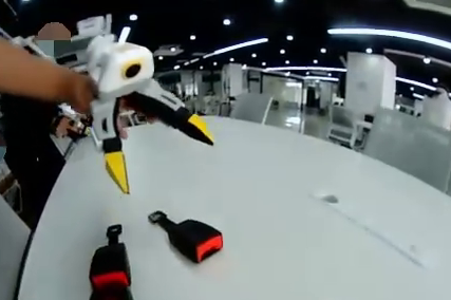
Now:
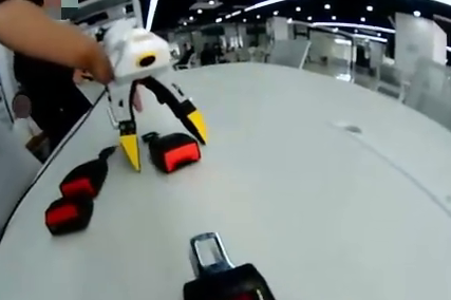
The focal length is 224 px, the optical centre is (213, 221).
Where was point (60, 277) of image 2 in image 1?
out of view
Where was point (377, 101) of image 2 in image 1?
[341, 157]
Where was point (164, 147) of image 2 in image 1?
[193, 239]
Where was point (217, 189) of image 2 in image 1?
[246, 277]
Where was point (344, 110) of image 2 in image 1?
[317, 175]
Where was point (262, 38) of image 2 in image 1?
[217, 86]
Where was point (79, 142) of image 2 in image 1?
[70, 210]
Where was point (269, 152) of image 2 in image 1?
[274, 235]
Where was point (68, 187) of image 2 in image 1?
[100, 279]
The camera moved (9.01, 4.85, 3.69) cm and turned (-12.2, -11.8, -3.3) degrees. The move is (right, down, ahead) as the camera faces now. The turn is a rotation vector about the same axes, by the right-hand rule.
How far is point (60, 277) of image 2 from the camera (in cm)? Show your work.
Match in image 1: out of view, so can't triangulate
Depth by eye ≈ 16.3 cm
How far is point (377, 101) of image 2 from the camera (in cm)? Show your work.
Match in image 1: (341, 157)
Lens distortion: too large to triangulate
Depth by eye ≈ 51.5 cm
